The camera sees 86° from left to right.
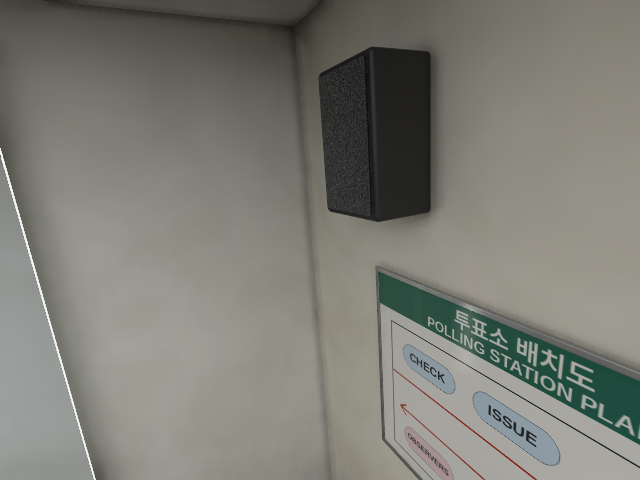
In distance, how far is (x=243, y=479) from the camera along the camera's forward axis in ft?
5.217

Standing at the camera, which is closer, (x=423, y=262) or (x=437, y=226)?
(x=437, y=226)

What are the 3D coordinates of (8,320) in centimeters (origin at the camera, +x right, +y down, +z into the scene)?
(-91.1, 23.5, 100.9)

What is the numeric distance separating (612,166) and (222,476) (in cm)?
177.5

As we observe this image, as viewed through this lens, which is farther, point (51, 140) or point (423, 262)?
point (51, 140)

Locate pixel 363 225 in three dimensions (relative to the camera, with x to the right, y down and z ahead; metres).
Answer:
(0.144, -0.048, 1.145)

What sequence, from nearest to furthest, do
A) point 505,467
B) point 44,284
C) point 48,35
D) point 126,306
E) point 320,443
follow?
point 505,467, point 48,35, point 44,284, point 126,306, point 320,443

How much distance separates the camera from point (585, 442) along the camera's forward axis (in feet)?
2.027

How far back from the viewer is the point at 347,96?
79.1 cm

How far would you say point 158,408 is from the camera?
1.350 meters

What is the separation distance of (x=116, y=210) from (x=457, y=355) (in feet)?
3.745

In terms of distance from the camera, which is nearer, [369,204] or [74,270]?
[369,204]

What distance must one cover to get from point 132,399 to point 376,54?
1.409 m

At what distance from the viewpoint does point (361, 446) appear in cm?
145.5

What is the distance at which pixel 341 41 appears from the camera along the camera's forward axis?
1.072m

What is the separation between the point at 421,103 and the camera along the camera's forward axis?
78.3cm

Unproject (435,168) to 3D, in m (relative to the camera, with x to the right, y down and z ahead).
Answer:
(0.276, -0.171, 0.826)

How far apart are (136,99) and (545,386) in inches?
53.63

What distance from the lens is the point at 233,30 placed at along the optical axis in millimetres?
1234

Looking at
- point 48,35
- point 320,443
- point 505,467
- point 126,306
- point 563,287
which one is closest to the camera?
point 563,287

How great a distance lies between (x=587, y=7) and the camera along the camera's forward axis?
1.679ft

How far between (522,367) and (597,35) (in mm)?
594

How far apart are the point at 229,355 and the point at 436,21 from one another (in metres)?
1.345
